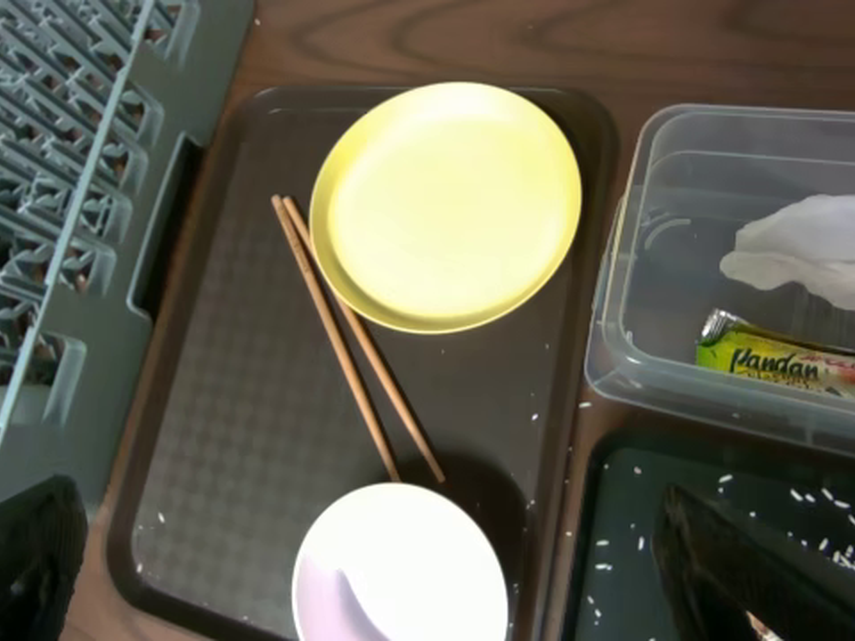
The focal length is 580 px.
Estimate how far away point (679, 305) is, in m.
0.346
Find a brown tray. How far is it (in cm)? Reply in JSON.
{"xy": [253, 451], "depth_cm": 40.8}
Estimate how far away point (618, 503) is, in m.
0.329
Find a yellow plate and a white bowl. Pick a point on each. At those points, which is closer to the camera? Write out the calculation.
Yellow plate: pixel (447, 186), depth ≈ 41.3 cm
White bowl: pixel (396, 577), depth ≈ 34.6 cm
Depths: 34.6 < 41.3
Answer: white bowl
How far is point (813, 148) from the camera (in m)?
0.289
